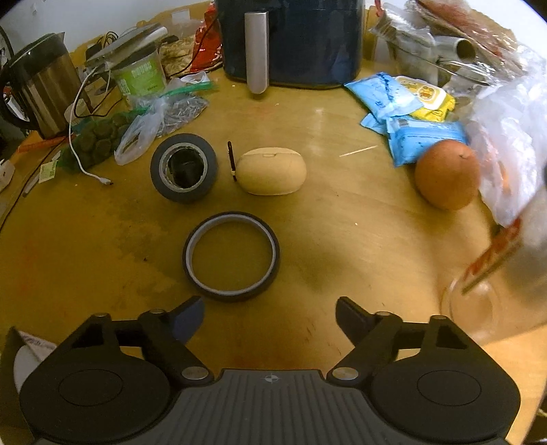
**Please work out how wide the tape roll @ (243, 294) is.**
3.5 inches

**What is the depth value of the dark air fryer @ (306, 43)?**
12.1 inches

